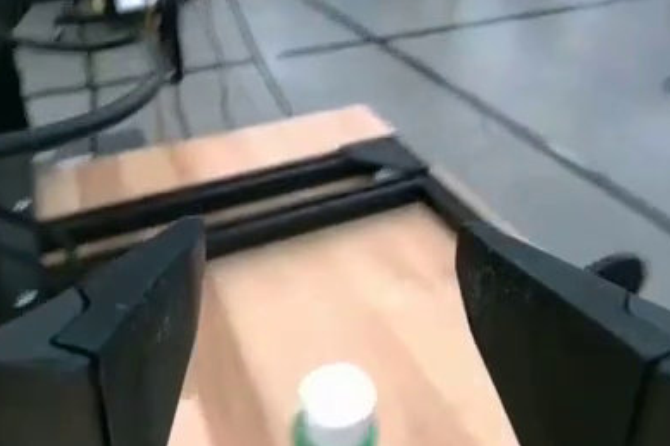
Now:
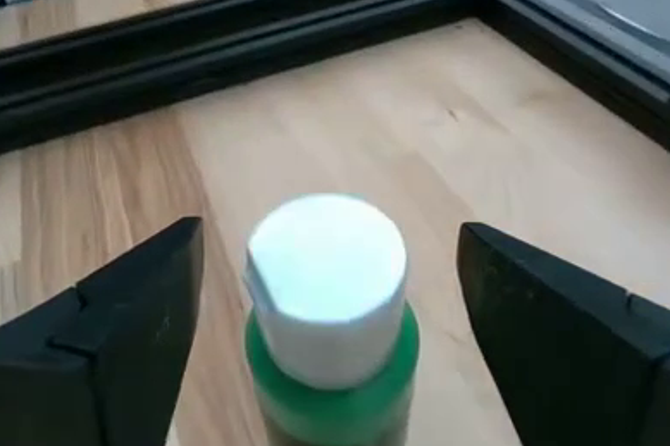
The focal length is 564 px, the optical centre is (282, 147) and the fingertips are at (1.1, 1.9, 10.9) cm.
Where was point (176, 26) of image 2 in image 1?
[204, 200]
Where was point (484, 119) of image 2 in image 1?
[423, 286]
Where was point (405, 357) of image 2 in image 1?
[371, 445]
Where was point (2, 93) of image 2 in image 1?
[83, 241]
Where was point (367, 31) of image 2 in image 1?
[342, 213]
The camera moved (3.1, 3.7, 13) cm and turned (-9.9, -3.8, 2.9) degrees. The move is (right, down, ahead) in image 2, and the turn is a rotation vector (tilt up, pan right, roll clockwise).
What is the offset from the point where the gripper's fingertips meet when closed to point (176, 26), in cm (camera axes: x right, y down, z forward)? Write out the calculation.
Same point in image 1: (204, 200)
Lens distortion: small
With the camera's turn undone = (204, 200) rotated by (9.9, 3.8, -2.9) degrees = (242, 105)
Disparity in y = 105 - 26 = 79 px
Pixels from centre = 105 - 147 = -42 px
Depth = (focal length * move down - pixels from centre * move ahead) / disparity = (564 * 3.7 - (-42) * 13) / 79 = (2086.8 - (-546)) / 79 = 2632.8 / 79 = 33.3 cm
Right of the camera = (x - centre x) * depth / focal length = (176 - 282) * 33.3 / 564 = -6.3 cm
Down from the camera = (y - centre y) * depth / focal length = (26 - 147) * 33.3 / 564 = -7.1 cm
Offset = (right, down, depth) - fingertips = (-6.3, -7.1, 33.3) - (1.1, 1.9, 10.9) = (-7.4, -9.0, 22.4) cm
If I closed now, would that point be between the fingertips? no
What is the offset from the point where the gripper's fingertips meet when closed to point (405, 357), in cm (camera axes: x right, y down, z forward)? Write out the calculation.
Same point in image 1: (371, 445)
Lens distortion: small, but there's too little parallax to triangulate reliably
Depth: about 10.1 cm
Right of the camera = (x - centre x) * depth / focal length = (405 - 282) * 10.1 / 564 = 2.2 cm
Down from the camera = (y - centre y) * depth / focal length = (357 - 147) * 10.1 / 564 = 3.8 cm
Offset = (right, down, depth) - fingertips = (2.2, 3.8, 10.1) - (1.1, 1.9, 10.9) = (1.1, 1.9, -0.8) cm
If I closed now, would that point be between the fingertips? maybe
